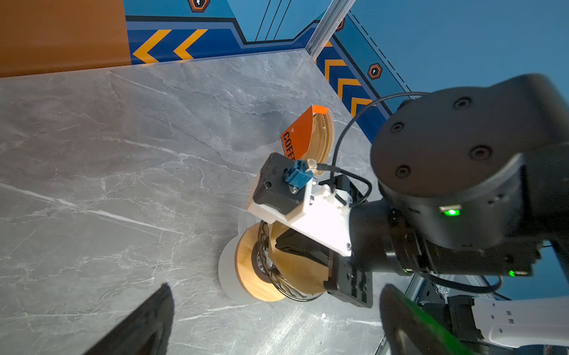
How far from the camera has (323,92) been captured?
692mm

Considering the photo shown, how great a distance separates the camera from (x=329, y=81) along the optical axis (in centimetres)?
80.9

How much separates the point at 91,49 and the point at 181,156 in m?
0.238

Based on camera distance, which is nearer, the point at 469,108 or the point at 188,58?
the point at 469,108

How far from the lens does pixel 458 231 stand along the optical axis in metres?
0.110

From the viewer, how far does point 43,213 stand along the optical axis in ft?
0.898

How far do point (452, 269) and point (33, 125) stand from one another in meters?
0.528

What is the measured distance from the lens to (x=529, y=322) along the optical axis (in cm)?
33.3

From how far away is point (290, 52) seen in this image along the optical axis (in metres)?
0.694

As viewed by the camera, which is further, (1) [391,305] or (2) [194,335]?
(2) [194,335]

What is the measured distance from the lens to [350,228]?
18.8cm

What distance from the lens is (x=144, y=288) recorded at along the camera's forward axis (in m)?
0.296

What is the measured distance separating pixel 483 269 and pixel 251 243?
22.9 centimetres

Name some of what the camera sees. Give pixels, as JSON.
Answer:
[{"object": "filter", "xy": [297, 269]}]

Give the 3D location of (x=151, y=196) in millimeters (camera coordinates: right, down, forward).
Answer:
(-218, 29, 344)

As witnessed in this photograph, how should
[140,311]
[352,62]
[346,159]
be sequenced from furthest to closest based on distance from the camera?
[352,62] > [346,159] > [140,311]

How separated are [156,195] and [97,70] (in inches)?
9.82

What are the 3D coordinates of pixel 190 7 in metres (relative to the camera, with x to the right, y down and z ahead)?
(-0.188, -0.319, 0.417)
